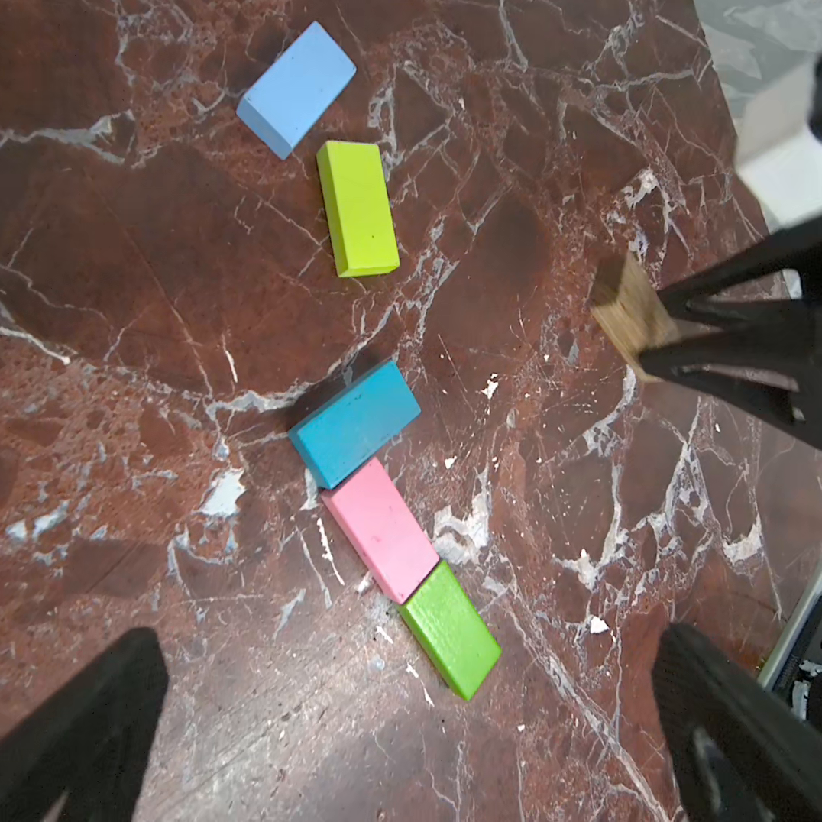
Question: Jaw opening for the green block seen at (445, 622)? Tell me briefly.
Answer: The width of the green block seen at (445, 622) is 3 cm.

Question: Quick question, how long is the green block seen at (445, 622)? Tell me briefly.
Answer: Measured along its longest side, the green block seen at (445, 622) is about 6 cm.

Question: How far away does the green block seen at (445, 622) sit from the point where this was shot? Tell me briefly.
Answer: In this image, the depth of the green block seen at (445, 622) is roughly 25 cm.

Question: what depth is the blue block seen at (308, 75) at
Tell me briefly.
Answer: From the viewpoint of this photo, the blue block seen at (308, 75) is 25 cm away.

